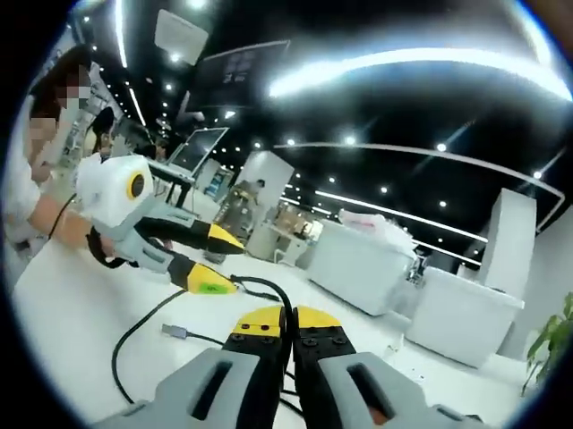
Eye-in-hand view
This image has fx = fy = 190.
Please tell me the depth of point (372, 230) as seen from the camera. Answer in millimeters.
675 millimetres.
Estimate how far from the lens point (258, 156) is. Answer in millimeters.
5245 millimetres.
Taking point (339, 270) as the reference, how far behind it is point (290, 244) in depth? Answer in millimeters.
2531 millimetres.
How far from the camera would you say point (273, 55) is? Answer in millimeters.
564 millimetres.
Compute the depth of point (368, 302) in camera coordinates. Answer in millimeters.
595 millimetres.
